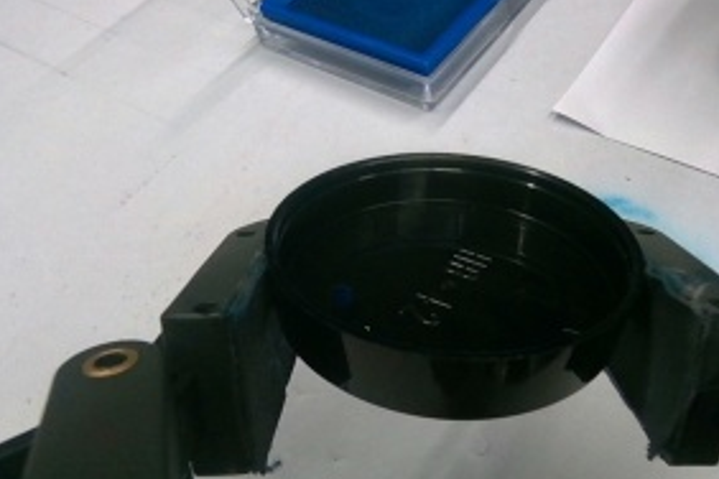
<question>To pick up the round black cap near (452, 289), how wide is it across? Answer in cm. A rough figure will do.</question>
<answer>approx. 6 cm</answer>
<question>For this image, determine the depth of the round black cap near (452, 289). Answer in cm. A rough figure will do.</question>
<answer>approx. 10 cm</answer>
